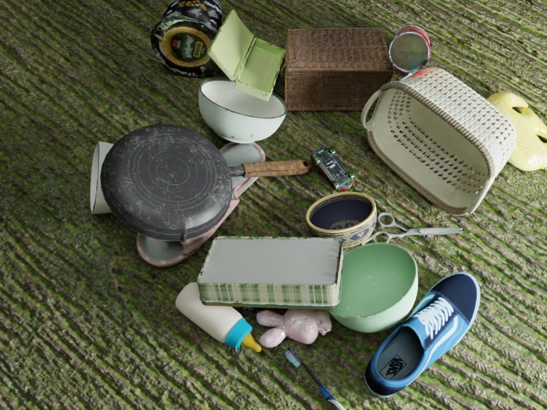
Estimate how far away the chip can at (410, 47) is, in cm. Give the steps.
Opposite edges: (408, 25), (408, 74)
Real span parallel to the image plane ≈ 8.8 cm
Span in the image = 74 - 25 = 49 px
Focal length ≈ 620 px
Depth = focal length * real span / span in the image = 620 * 8.8 / 49 = 111.3 cm
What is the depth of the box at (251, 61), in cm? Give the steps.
Opposite edges: (216, 34), (276, 80)
Real span parallel to the image plane ≈ 13.6 cm
Span in the image = sqrt((276 - 216)^2 + (80 - 34)^2) = 76 px
Depth = focal length * real span / span in the image = 620 * 13.6 / 76 = 110.9 cm
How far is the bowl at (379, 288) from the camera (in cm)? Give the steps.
Opposite edges: (373, 242), (373, 332)
Real span parallel to the image plane ≈ 13.5 cm
Span in the image = 332 - 242 = 90 px
Depth = focal length * real span / span in the image = 620 * 13.5 / 90 = 93.0 cm
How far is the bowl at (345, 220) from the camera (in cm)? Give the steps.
Opposite edges: (305, 218), (377, 218)
Real span parallel to the image plane ≈ 11.6 cm
Span in the image = 377 - 305 = 72 px
Depth = focal length * real span / span in the image = 620 * 11.6 / 72 = 99.9 cm
